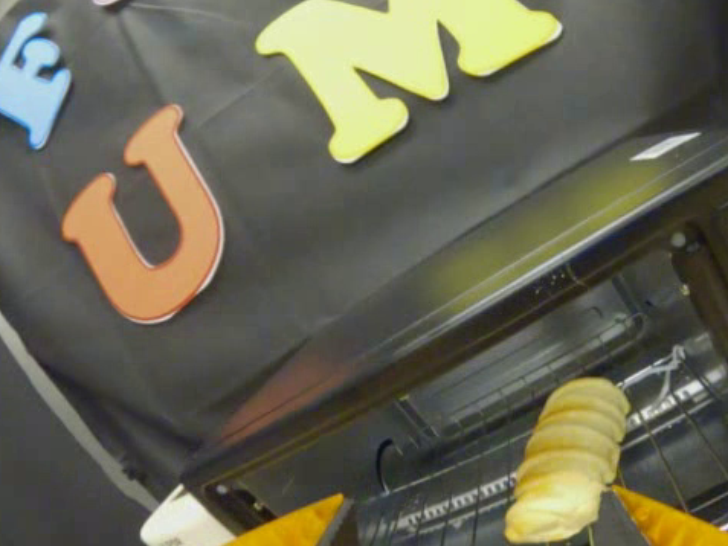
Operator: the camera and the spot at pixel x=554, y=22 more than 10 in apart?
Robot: yes
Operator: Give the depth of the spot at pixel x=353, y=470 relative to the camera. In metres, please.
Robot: 0.312 m
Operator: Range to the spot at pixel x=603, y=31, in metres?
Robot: 0.508 m
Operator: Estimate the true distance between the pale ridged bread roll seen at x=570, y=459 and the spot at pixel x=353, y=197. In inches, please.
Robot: 19.6 in
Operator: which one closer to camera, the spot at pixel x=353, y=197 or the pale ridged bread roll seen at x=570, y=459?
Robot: the pale ridged bread roll seen at x=570, y=459
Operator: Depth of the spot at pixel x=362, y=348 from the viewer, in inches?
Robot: 8.6 in
